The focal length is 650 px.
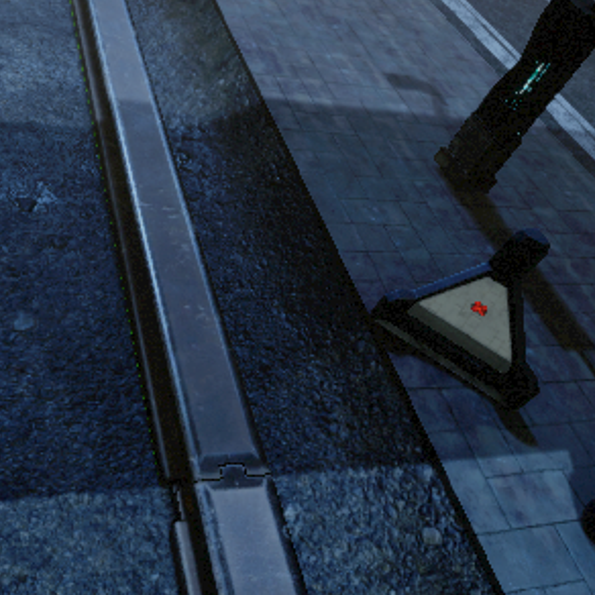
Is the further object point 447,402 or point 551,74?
point 551,74

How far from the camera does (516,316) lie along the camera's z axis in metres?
6.61

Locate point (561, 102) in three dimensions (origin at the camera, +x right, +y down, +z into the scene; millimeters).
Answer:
(4398, -3410, 12043)

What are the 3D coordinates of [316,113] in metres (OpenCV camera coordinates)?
(0.24, -2.53, 8.90)

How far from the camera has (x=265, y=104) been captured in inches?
339

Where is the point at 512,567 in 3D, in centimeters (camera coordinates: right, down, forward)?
(153, 199, 567)

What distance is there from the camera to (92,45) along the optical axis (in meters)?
9.49

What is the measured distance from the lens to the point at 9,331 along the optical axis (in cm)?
618

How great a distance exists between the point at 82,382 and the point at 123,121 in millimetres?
3425

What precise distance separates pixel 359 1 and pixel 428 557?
32.1 feet

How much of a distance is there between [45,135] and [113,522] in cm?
511

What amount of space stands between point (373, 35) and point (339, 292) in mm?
6115

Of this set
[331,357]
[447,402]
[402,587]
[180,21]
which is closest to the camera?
[402,587]

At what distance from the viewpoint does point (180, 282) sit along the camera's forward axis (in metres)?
6.53

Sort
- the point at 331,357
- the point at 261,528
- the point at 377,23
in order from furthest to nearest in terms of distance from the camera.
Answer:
1. the point at 377,23
2. the point at 331,357
3. the point at 261,528

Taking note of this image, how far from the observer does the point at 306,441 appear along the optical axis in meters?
6.56

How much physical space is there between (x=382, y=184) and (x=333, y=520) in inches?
160

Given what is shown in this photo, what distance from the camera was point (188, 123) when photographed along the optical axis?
29.8 feet

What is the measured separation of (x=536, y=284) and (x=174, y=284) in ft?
14.0

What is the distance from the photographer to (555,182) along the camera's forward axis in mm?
10033

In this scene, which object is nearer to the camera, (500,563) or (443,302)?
(500,563)

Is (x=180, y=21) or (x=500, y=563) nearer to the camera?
(x=500, y=563)

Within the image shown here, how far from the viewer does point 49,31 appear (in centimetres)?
966
